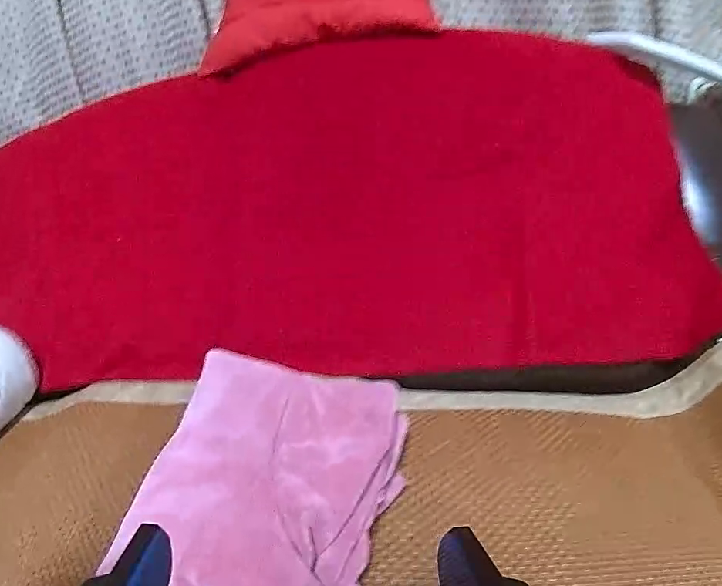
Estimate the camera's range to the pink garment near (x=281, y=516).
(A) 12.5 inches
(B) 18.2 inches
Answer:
(A) 12.5 inches
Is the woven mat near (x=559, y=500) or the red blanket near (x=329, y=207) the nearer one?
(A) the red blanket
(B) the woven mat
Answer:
(B) the woven mat
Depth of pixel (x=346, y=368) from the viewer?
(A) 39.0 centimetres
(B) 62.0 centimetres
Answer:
(B) 62.0 centimetres
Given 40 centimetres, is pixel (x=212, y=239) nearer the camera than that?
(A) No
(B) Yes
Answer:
(A) No
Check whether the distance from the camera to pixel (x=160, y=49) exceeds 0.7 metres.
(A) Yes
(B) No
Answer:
(A) Yes
